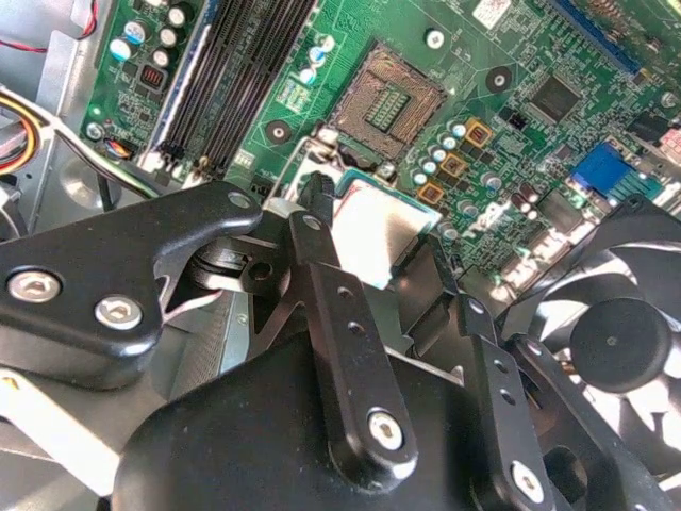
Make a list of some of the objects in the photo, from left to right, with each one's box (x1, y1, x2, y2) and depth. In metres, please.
- yellow black wire bundle: [0, 86, 161, 198], 0.172 m
- green motherboard: [83, 0, 681, 282], 0.196 m
- black cooling fan: [500, 197, 681, 475], 0.162 m

